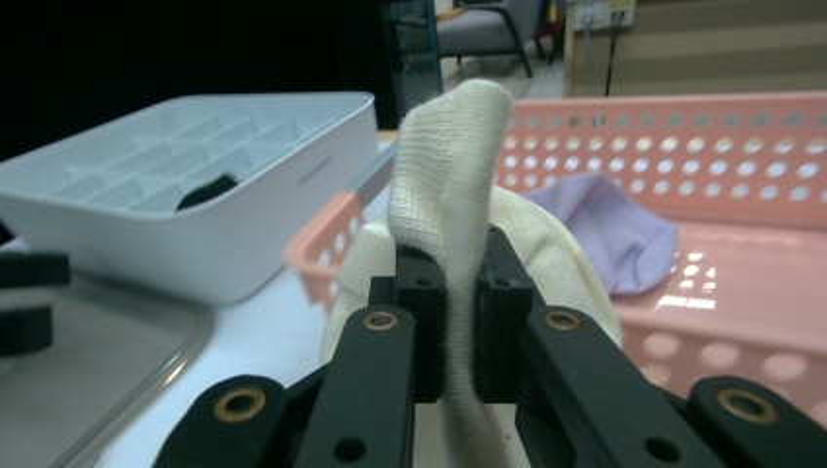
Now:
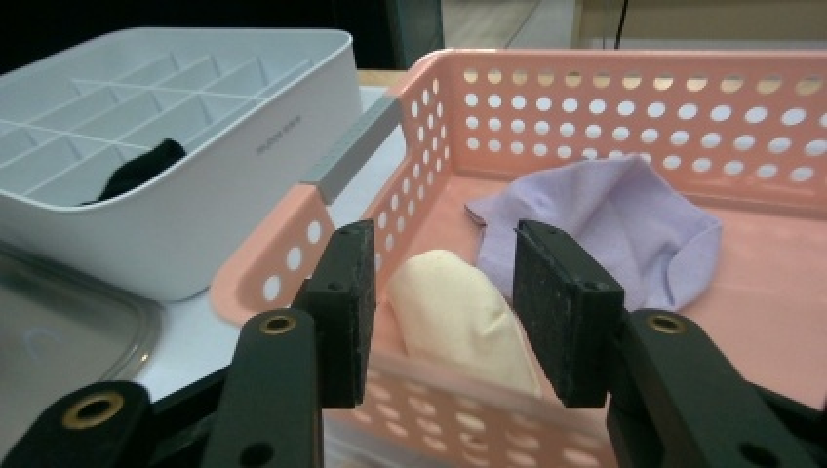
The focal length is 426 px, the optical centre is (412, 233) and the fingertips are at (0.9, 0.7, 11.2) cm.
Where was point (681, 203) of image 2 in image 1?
[646, 215]
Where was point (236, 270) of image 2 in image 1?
[300, 243]
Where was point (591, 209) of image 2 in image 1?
[568, 215]
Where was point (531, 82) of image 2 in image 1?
[540, 127]
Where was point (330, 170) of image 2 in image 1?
[365, 182]
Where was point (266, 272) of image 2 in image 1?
[320, 248]
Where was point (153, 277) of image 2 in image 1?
[212, 282]
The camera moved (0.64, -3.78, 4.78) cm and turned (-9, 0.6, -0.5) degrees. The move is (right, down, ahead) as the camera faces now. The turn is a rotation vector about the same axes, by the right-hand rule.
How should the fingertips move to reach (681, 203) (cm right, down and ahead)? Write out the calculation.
In image 1: (646, 215)
Lens distortion: small
Corrected for the turn = (646, 215) rotated by (9, -0.6, 0.5) degrees = (645, 149)
Parallax in y = 149 − 203 = -54 px
Pixels from centre = 149 − 233 = -84 px
Depth = (focal length × move down − pixels from centre × move ahead) / parallax = (426 × (-3.78) − (-84) × 4.78) / (-54) = (-1610.28 − (-401.52)) / (-54) = -1208.76 / (-54) = 22.4 cm
Right of the camera ≈ 14.3 cm
Down from the camera ≈ -1.6 cm
From the fingertips = (right, down, depth) − fingertips = (14.3, -1.6, 22.4) − (0.9, 0.7, 11.2) = (13.4, -2.3, 11.2) cm
Between the fingers? no
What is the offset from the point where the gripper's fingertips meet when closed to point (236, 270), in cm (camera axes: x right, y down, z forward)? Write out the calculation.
In image 1: (300, 243)
Lens distortion: small
Corrected for the turn = (300, 243) rotated by (9, -0.6, 0.5) degrees = (294, 175)
Parallax in y = 175 − 270 = -95 px
Pixels from centre = 175 − 233 = -58 px
Depth = (focal length × move down − pixels from centre × move ahead) / parallax = (426 × (-3.78) − (-58) × 4.78) / (-95) = (-1610.28 − (-277.24)) / (-95) = -1333.04 / (-95) = 14.0 cm
Right of the camera = (x − centre x) × depth / focal length = (236 − 412) × 14.0 / 426 = -5.8 cm
Down from the camera = (y − centre y) × depth / focal length = (270 − 233) × 14.0 / 426 = 1.2 cm
From the fingertips = (right, down, depth) − fingertips = (-5.8, 1.2, 14.0) − (0.9, 0.7, 11.2) = (-6.7, 0.5, 2.8) cm
Between the fingers? no
